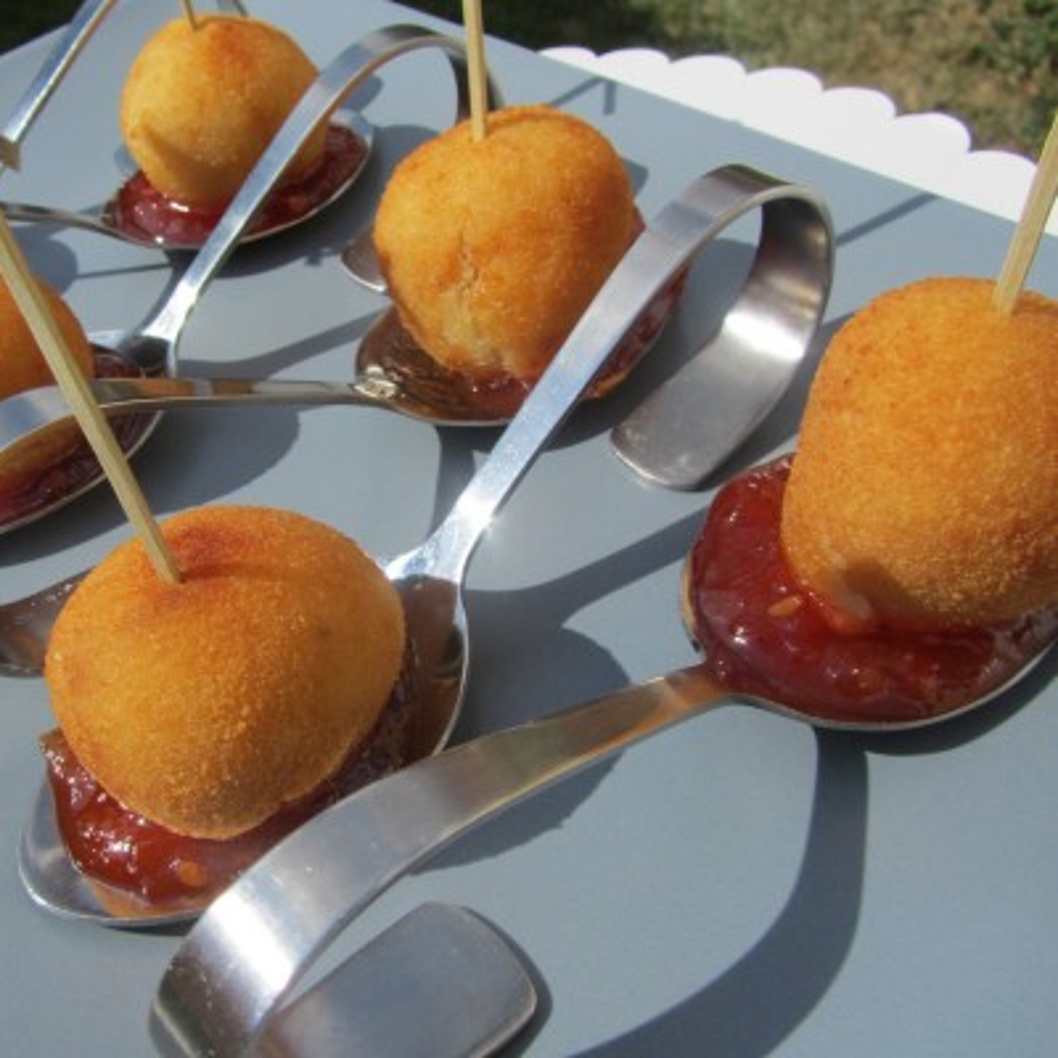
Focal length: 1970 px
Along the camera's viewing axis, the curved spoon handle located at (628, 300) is 26.5 cm out.
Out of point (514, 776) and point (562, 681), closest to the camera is point (514, 776).
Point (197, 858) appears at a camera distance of 25.3 cm.
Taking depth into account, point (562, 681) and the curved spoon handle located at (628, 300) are 5.2 cm apart.
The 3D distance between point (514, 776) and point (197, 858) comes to 5.1 cm.
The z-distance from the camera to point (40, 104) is 39.9 cm.
